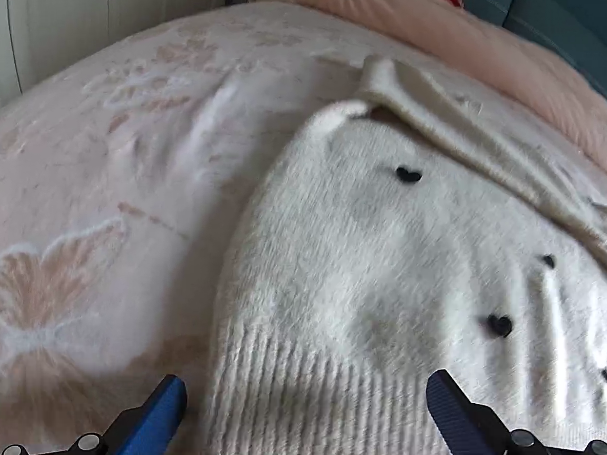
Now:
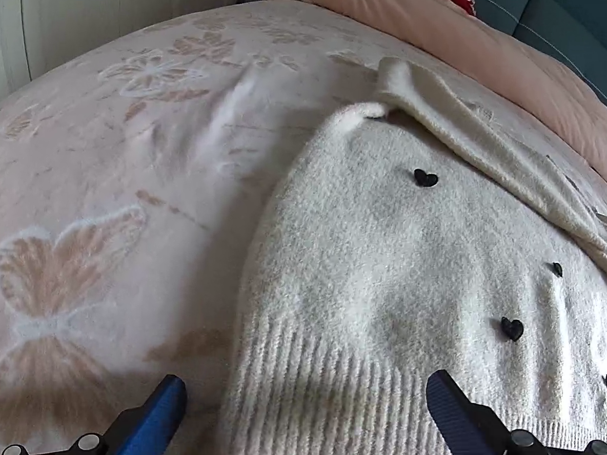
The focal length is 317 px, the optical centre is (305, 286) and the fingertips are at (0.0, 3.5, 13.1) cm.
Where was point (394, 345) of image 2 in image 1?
[373, 346]
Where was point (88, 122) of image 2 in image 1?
[73, 136]
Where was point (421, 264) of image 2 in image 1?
[403, 263]
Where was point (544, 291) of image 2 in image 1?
[536, 285]
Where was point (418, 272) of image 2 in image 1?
[399, 272]
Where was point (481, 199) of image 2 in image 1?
[468, 194]
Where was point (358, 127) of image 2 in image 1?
[340, 127]
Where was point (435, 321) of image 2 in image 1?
[418, 320]
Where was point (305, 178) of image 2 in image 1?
[282, 182]
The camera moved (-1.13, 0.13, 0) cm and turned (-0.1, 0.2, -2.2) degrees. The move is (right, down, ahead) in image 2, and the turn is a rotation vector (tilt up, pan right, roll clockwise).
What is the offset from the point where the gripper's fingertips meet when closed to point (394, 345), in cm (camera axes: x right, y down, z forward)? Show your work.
Match in image 1: (373, 346)
Lens distortion: small
Without the rotation = (373, 346) rotated by (0.1, -0.2, 2.2) degrees = (369, 348)
Parallax in x = 369 - 394 = -25 px
Pixels from centre = 369 - 305 = 64 px
Depth = (focal length * move right - pixels from centre * move ahead) / parallax = (317 * (-1.13) - 64 * 0) / (-25) = (-358.21 - 0) / (-25) = -358.21 / (-25) = 14.3 cm
Right of the camera ~ 4.1 cm
Down from the camera ~ 2.8 cm
From the fingertips = (right, down, depth) - fingertips = (4.1, 2.8, 14.3) - (0.0, 3.5, 13.1) = (4.1, -0.7, 1.2) cm
Is that point where the fingertips would close? maybe
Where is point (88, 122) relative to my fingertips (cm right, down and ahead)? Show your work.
Match in image 1: (73, 136)
Lens distortion: too large to triangulate
Depth ~ 17.7 cm
Right of the camera ~ -16.9 cm
Down from the camera ~ -12.7 cm
From the fingertips = (right, down, depth) - fingertips = (-16.9, -12.7, 17.7) - (0.0, 3.5, 13.1) = (-16.9, -16.2, 4.6) cm
Is that point where the fingertips would close? no
